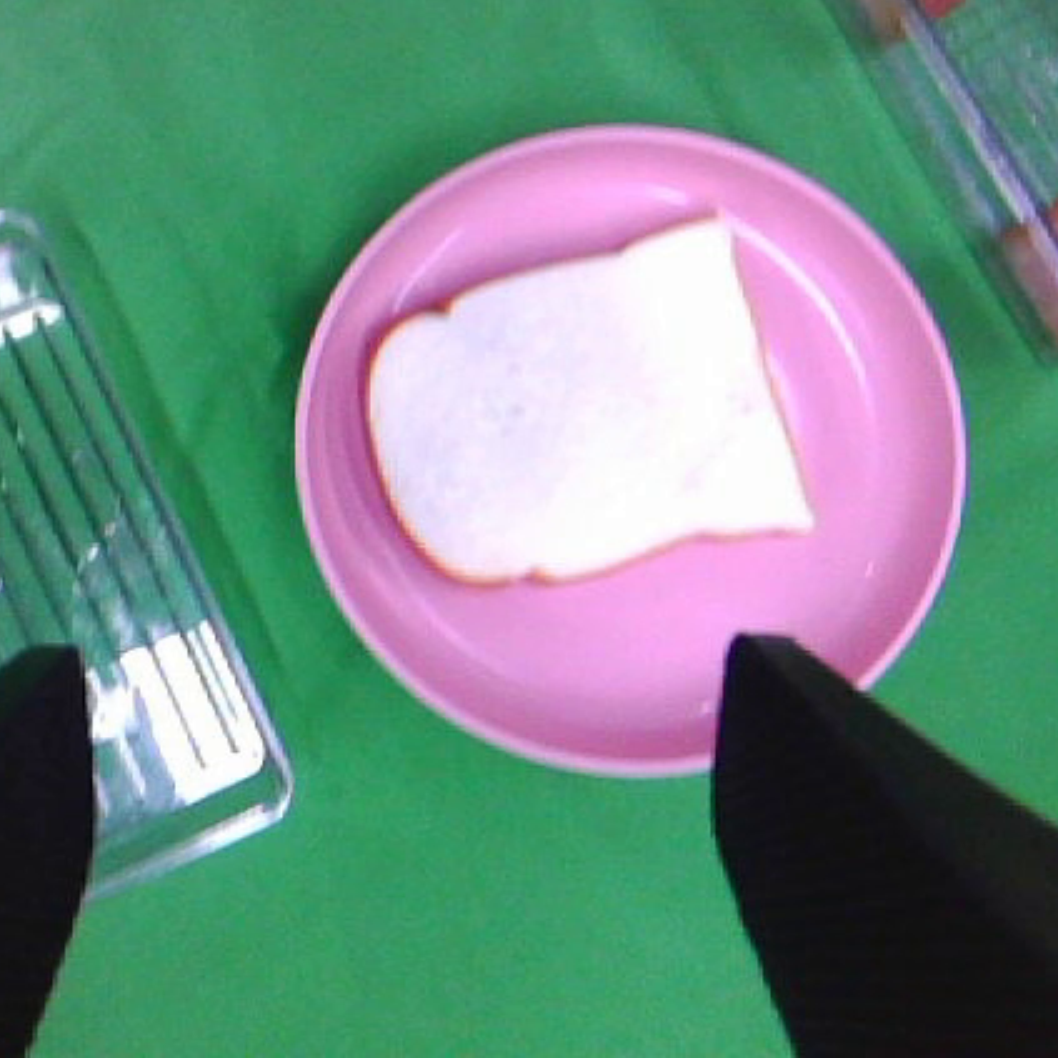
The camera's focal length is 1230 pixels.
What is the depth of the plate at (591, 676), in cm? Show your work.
Actual span: about 20.8 cm
Edge pixels: (332, 594), (919, 296)
Apparent span = sqrt((919 - 332)^2 + (594 - 296)^2) = 658 px
Distance = focal length * actual span / apparent span = 1230 * 20.8 / 658 = 38.9 cm
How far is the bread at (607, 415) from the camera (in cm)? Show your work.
Actual span: about 12.8 cm
Edge pixels: (384, 480), (766, 370)
Apparent span = sqrt((766 - 384)^2 + (480 - 370)^2) = 398 px
Distance = focal length * actual span / apparent span = 1230 * 12.8 / 398 = 39.6 cm
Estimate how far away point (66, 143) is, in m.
0.42
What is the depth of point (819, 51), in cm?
43.7
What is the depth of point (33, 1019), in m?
0.10
